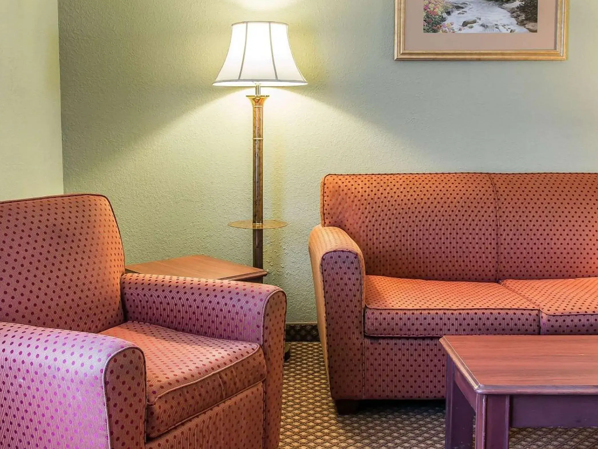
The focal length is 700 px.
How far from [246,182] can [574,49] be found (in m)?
1.79

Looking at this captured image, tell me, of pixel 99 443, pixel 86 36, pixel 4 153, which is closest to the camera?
pixel 99 443

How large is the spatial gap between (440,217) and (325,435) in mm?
1218

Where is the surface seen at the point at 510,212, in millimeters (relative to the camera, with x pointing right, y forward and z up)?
(996, 3256, 57)

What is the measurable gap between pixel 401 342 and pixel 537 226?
1.05 meters

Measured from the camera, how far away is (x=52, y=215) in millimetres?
2225

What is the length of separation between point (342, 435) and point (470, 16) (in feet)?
7.00

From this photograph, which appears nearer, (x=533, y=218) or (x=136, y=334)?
(x=136, y=334)

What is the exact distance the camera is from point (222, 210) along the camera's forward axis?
3.60m

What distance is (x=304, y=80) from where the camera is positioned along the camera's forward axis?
10.6 feet

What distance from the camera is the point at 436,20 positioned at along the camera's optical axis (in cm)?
344

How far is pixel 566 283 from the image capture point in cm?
303

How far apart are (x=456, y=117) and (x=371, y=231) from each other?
80cm

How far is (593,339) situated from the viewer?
2246 millimetres

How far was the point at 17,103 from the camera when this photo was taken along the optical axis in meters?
3.03

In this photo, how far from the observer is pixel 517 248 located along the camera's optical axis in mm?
3234

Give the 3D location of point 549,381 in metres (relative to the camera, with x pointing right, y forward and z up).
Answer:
(0.66, 1.82, -0.41)

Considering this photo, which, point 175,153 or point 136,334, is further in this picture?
point 175,153

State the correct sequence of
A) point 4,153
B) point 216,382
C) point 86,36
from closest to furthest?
point 216,382
point 4,153
point 86,36

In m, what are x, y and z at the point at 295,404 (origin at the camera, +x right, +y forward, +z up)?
(-0.01, 2.78, -0.71)

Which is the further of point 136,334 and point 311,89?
point 311,89

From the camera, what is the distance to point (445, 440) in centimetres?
236

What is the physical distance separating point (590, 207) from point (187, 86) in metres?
2.05
